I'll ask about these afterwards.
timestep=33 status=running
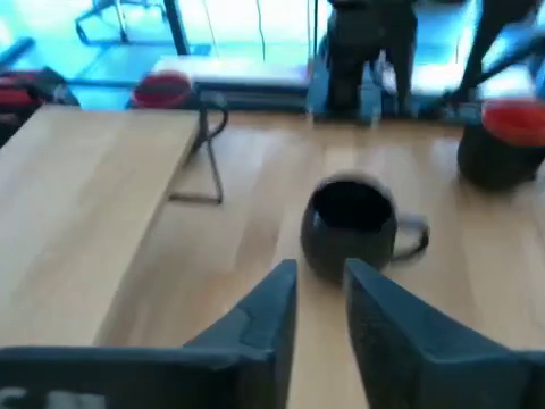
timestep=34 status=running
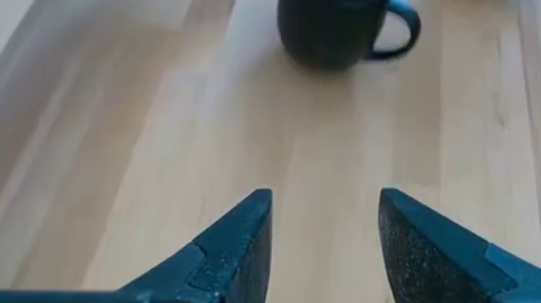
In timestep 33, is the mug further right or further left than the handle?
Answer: right
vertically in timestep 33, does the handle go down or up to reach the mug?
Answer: up
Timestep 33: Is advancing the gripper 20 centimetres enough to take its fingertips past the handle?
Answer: no
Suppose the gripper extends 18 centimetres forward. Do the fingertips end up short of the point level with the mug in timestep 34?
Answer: yes
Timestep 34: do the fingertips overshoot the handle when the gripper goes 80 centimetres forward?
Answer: yes
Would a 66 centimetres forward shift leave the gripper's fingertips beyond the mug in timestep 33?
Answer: yes
